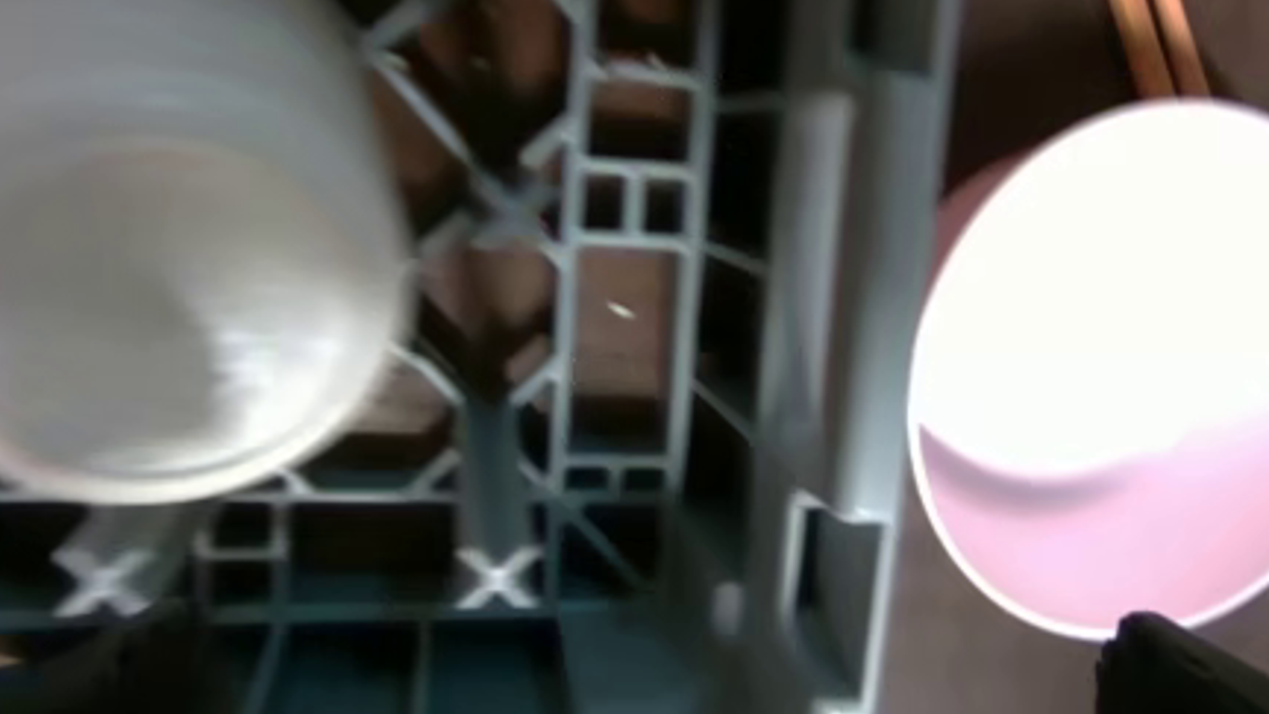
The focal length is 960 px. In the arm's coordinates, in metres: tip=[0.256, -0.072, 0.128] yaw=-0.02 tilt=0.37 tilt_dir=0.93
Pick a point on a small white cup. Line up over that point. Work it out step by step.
Small white cup: pixel (130, 274)
Spot straight below the gripper: (535, 380)
Gap right in the image ≈ -0.054 m
Gap up in the image ≈ 0.036 m
Image right, in the arm's axes = (cos(yaw), sin(yaw)) = (cos(-0.02), sin(-0.02)) = (1.000, -0.020)
Image up, in the arm's axes = (-sin(yaw), cos(yaw)) = (0.020, 1.000)
Move = gap right × image right + gap up × image up = -0.054 × (1.000, -0.020) + 0.036 × (0.020, 1.000) = (-0.053, 0.037) m
New position = tip + move = (0.256, -0.072) + (-0.053, 0.037) = (0.203, -0.035) m
Length of the move = √((-0.053)² + 0.037²) = 0.065 m
Lined up already (within 0.02 m)? 0.065 ≥ 0.02, so no
